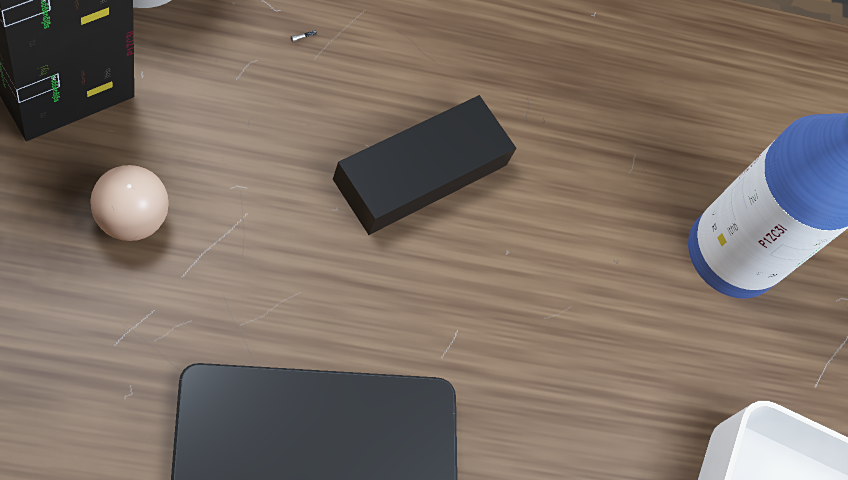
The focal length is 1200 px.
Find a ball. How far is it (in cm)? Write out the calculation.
Pixel: (129, 203)
Edges: (93, 191), (165, 215)
Size in pixels = sqrt((165 - 93)**2 + (215 - 191)**2) = 76 px
True size ~ 4.1 cm
Depth = focal length * true size / size in pixels = 1200 * 4.1 / 76 = 64.7 cm
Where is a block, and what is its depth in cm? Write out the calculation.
Pixel: (423, 164)
Edges: (347, 201), (499, 125)
Size in pixels = sqrt((499 - 347)**2 + (201 - 125)**2) = 170 px
True size ~ 10.8 cm
Depth = focal length * true size / size in pixels = 1200 * 10.8 / 170 = 76.2 cm
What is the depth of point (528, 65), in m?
0.797
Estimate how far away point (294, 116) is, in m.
0.744
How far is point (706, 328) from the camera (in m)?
0.745
